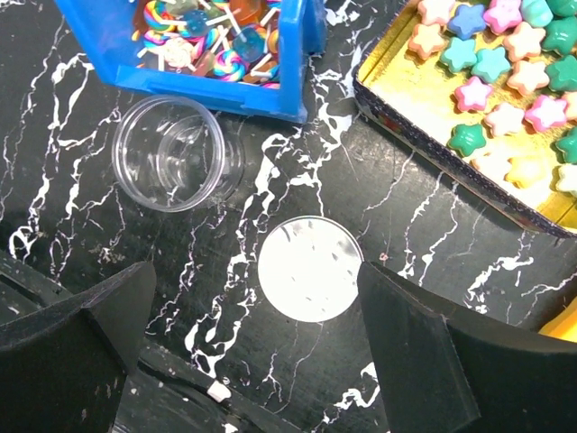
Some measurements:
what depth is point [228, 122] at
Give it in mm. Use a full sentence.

Point [228, 122] sits 324mm from the camera.

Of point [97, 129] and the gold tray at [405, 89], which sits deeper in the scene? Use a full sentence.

Ranking point [97, 129] and the gold tray at [405, 89] by depth, the farther comes out as point [97, 129].

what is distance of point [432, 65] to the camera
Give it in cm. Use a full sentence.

The camera is separated from point [432, 65] by 29.3cm.

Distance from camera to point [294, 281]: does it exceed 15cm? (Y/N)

Y

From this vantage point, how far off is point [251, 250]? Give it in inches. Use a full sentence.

In this image, the depth of point [251, 250] is roughly 12.8in.

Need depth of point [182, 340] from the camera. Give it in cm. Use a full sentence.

The camera is separated from point [182, 340] by 34.1cm.

